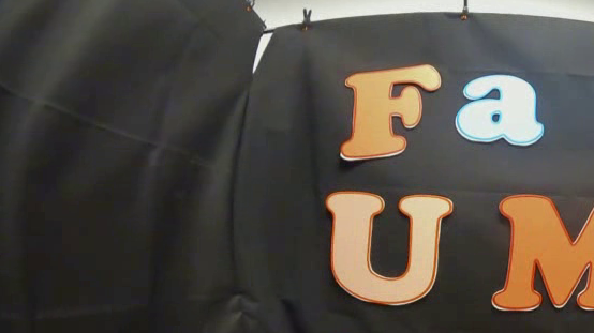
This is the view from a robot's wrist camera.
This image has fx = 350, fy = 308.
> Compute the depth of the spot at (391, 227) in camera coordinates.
Its depth is about 77.5 centimeters.
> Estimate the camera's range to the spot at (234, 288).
About 90.7 centimeters from the camera.
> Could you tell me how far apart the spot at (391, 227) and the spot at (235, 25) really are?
roughly 88.4 centimeters
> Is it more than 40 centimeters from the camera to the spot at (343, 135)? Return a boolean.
True
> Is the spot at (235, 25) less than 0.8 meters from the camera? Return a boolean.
False
